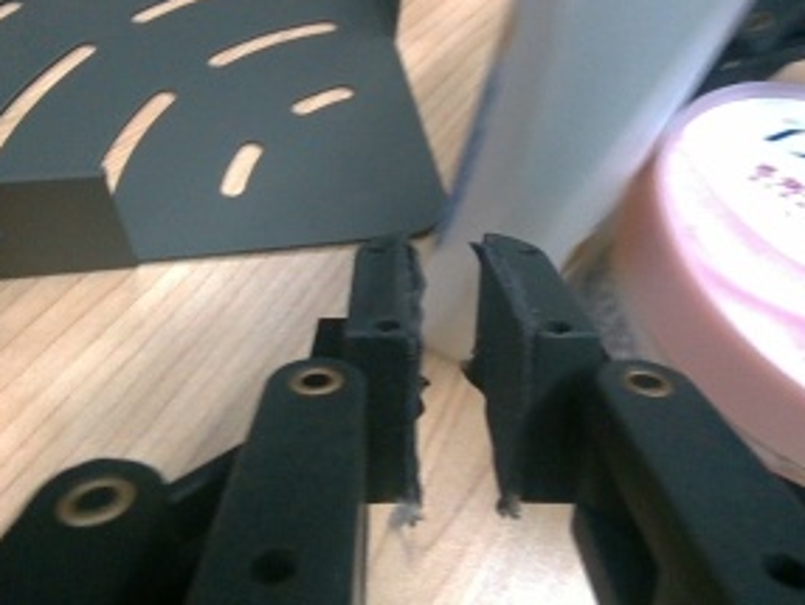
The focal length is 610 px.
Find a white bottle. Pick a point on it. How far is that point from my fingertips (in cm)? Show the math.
Where the fingertips would meet: pixel (443, 278), depth ≈ 11.2 cm
White bottle: pixel (623, 71), depth ≈ 10.8 cm
Forward = object depth - fingertip depth = 10.8 - 11.2 = -0.4 cm
Right of the fingertips ≈ 3.2 cm
Down from the fingertips ≈ -3.7 cm
Distance = √(forward² + right² + down²) = √((-0.4)² + 3.2² + (-3.7)²) = 4.9 cm
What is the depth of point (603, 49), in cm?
10.5
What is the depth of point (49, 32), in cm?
23.4
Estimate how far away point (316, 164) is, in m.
0.213
